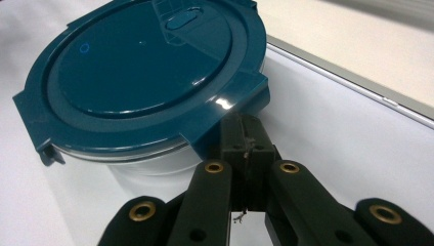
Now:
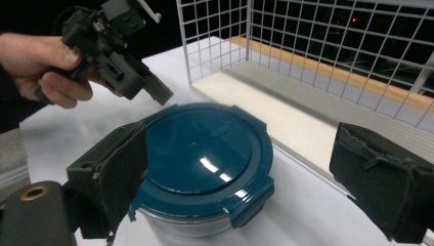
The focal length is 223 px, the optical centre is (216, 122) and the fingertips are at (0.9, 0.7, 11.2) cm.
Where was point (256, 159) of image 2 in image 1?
[239, 52]
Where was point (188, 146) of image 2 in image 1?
[133, 46]
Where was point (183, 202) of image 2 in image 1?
[121, 128]
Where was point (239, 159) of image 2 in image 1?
[210, 55]
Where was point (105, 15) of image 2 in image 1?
out of view
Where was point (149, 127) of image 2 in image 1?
[82, 30]
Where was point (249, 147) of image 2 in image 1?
[227, 36]
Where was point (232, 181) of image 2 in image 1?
[199, 89]
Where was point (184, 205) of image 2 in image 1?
[123, 132]
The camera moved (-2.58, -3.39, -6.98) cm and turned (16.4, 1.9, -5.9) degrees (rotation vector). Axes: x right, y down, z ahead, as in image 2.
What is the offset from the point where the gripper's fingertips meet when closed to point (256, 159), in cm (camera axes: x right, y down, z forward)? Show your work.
Same point in image 1: (239, 52)
Lens distortion: small
Corrected for the turn = (239, 52) rotated by (-16.4, -1.9, 5.9) degrees = (234, 120)
Parallax in y = 120 - 159 = -39 px
Pixels from centre = 120 - 122 = -2 px
Depth = (focal length * move down - pixels from centre * move ahead) / parallax = (223 * (-3.39) - (-2) * (-6.98)) / (-39) = (-755.97 - 13.96) / (-39) = -769.93 / (-39) = 19.7 cm
Right of the camera = (x - centre x) * depth / focal length = (256 - 216) * 19.7 / 223 = 3.5 cm
Down from the camera = (y - centre y) * depth / focal length = (159 - 122) * 19.7 / 223 = 3.3 cm
Offset = (right, down, depth) - fingertips = (3.5, 3.3, 19.7) - (0.9, 0.7, 11.2) = (2.6, 2.6, 8.5) cm
Would the fingertips close on that exact spot? no
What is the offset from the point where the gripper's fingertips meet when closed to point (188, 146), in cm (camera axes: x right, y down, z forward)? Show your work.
Same point in image 1: (133, 46)
Lens distortion: small
Corrected for the turn = (133, 46) rotated by (-16.4, -1.9, 5.9) degrees = (134, 104)
Parallax in x = 134 - 188 = -54 px
Pixels from centre = 134 - 216 = -82 px
Depth = (focal length * move right - pixels from centre * move ahead) / parallax = (223 * (-2.58) - (-82) * (-6.98)) / (-54) = (-575.34 - 572.36) / (-54) = -1147.7 / (-54) = 21.3 cm
Right of the camera = (x - centre x) * depth / focal length = (188 - 216) * 21.3 / 223 = -2.7 cm
Down from the camera = (y - centre y) * depth / focal length = (146 - 122) * 21.3 / 223 = 2.3 cm
Offset = (right, down, depth) - fingertips = (-2.7, 2.3, 21.3) - (0.9, 0.7, 11.2) = (-3.6, 1.6, 10.1) cm
Would the fingertips close on that exact spot? no
